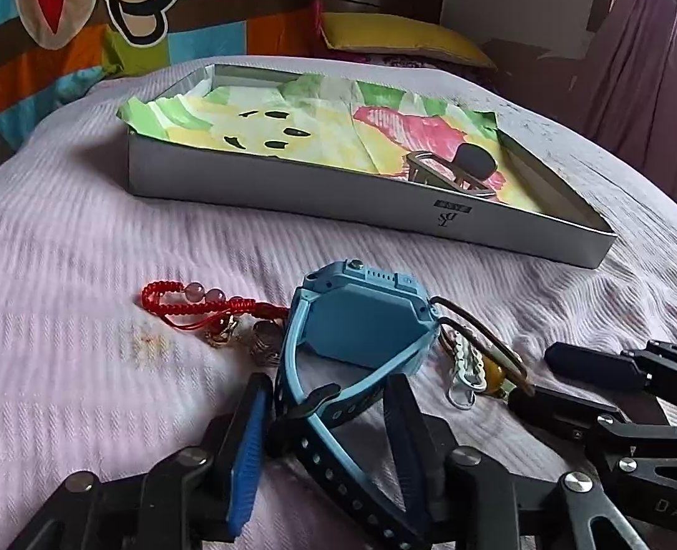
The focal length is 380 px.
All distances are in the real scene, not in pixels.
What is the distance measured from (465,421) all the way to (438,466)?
0.056 metres

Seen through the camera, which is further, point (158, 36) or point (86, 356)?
point (158, 36)

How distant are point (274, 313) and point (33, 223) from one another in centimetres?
11.1

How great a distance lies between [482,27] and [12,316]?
1879mm

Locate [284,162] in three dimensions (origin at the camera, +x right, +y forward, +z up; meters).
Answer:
(-0.026, 0.180, 0.055)

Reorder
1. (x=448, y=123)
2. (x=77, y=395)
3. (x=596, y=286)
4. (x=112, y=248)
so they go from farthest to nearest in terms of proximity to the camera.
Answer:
1. (x=448, y=123)
2. (x=596, y=286)
3. (x=112, y=248)
4. (x=77, y=395)

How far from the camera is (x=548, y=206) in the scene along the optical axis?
32.9 centimetres

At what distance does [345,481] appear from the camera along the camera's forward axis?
82mm

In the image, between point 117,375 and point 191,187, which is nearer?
point 117,375

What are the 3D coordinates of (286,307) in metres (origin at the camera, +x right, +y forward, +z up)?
(-0.022, 0.157, -0.013)

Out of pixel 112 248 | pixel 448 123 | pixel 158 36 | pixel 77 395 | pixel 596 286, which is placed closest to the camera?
pixel 77 395

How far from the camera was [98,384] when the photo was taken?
90mm

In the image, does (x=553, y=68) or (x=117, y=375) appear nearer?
(x=117, y=375)

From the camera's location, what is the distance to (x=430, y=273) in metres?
0.206

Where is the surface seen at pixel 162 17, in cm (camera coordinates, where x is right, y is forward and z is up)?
(-61.6, 103.8, 92.4)

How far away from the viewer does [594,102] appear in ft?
3.065

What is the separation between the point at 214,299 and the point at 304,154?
170mm

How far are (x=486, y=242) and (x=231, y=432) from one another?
19.9 centimetres

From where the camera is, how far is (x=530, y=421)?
0.136 meters

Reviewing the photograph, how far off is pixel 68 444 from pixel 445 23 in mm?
2094

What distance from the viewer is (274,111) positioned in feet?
1.118

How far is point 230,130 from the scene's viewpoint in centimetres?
28.4

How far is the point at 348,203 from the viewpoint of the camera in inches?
7.92
